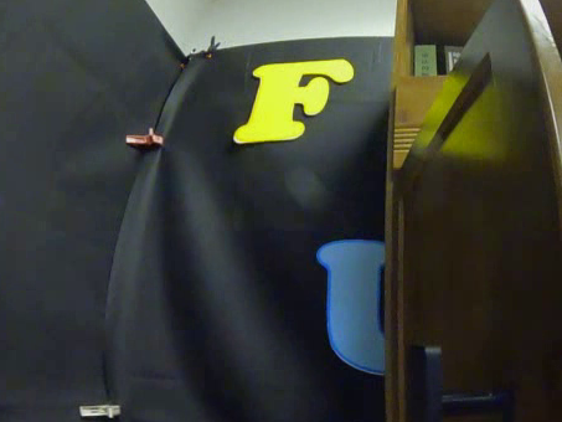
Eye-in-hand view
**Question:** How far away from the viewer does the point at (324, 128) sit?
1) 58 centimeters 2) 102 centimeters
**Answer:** 2

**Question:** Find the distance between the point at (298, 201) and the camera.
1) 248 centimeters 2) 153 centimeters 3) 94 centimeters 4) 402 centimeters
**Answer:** 3

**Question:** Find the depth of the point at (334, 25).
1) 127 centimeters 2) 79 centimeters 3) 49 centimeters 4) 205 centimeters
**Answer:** 1

